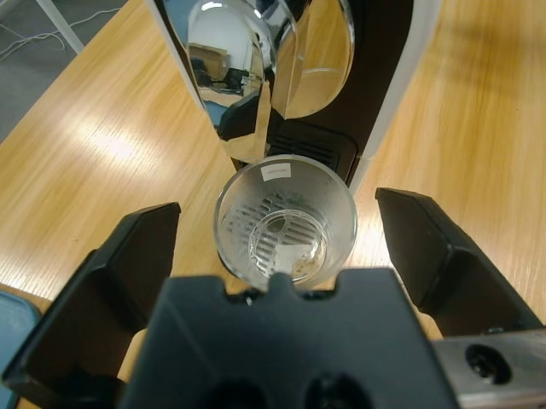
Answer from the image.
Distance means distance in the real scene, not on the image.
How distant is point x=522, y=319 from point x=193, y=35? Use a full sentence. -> Point x=522, y=319 lies at a distance from point x=193, y=35 of about 11.3 cm.
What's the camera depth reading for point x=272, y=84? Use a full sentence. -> The distance between the camera and point x=272, y=84 comes out to 8.0 cm.
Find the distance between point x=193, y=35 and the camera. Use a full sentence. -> The distance between the lens and point x=193, y=35 is 7.3 cm.
